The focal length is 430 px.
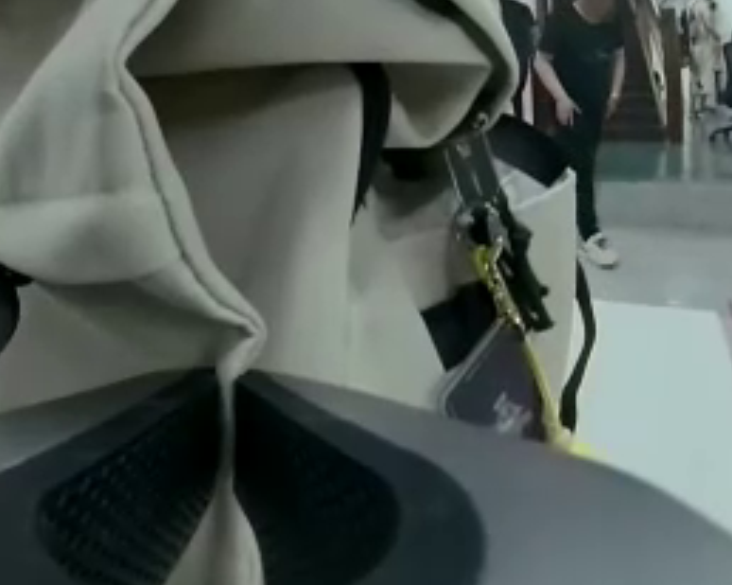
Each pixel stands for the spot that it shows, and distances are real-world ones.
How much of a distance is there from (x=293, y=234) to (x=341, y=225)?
0.050 ft

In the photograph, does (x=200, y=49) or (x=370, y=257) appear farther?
(x=370, y=257)

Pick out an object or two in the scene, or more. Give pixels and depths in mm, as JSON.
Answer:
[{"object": "bag", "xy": [211, 44], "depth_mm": 92}]

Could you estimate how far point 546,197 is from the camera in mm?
197

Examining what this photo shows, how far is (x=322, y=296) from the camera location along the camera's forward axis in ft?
0.396

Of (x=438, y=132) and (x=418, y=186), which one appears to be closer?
(x=438, y=132)

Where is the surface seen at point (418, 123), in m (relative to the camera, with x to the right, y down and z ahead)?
(0.022, -0.061, 0.154)

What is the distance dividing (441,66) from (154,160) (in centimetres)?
10.2

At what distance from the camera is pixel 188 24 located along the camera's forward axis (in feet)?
0.288

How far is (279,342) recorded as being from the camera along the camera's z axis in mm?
128

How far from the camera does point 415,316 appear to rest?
0.171m

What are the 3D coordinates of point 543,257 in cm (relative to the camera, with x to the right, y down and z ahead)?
(8.1, -1.3, 20.0)

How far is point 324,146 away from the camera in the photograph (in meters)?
0.116

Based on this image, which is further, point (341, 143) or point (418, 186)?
point (418, 186)

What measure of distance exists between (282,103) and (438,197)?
0.310 feet

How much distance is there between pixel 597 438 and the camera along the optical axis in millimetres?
307

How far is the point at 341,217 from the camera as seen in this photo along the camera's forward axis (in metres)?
0.122

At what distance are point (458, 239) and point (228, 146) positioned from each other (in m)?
0.108
